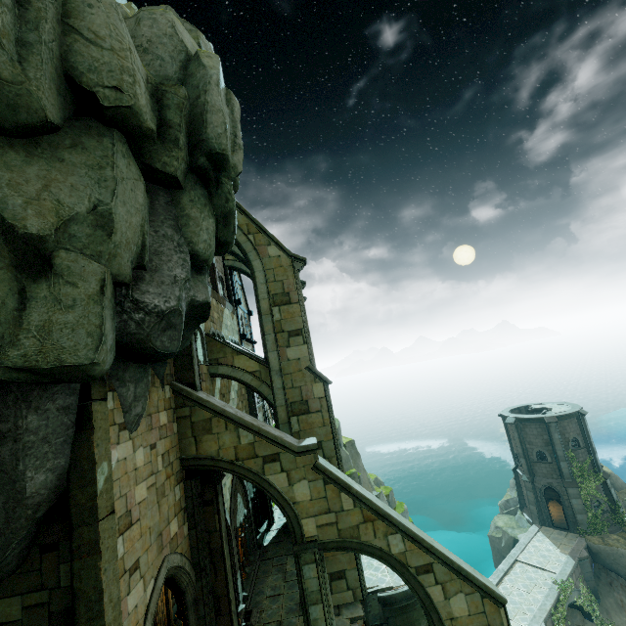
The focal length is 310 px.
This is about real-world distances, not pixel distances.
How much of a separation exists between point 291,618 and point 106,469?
11.8 metres

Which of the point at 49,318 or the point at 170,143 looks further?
the point at 170,143

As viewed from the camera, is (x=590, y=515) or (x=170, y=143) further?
(x=590, y=515)

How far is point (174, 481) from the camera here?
9.73 m

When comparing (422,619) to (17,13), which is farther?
(422,619)

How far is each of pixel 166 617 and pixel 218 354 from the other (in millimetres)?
11301

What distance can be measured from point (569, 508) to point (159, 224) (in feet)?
127

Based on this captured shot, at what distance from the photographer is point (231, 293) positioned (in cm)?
2452

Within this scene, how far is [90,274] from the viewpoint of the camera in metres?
6.25

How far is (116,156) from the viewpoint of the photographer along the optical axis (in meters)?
7.00

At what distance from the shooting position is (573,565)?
23641 mm

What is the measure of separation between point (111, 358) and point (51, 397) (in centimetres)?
124

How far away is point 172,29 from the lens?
31.1 feet

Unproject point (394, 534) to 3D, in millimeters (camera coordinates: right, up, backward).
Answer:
(2638, -7156, -10109)

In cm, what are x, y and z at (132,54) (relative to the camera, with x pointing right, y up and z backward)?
(-403, 577, -698)

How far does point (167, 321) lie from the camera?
26.5 ft

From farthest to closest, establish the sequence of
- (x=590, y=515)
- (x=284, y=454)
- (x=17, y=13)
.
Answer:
(x=590, y=515) > (x=284, y=454) > (x=17, y=13)

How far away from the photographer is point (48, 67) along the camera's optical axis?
231 inches

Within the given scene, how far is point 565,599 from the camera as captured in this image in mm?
21312

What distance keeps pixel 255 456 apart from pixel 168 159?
9.30 meters

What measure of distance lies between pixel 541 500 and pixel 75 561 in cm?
3713

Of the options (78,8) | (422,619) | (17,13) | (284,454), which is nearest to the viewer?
(17,13)

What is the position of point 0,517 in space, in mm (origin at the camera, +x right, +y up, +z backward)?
(-5710, -3744, -5719)
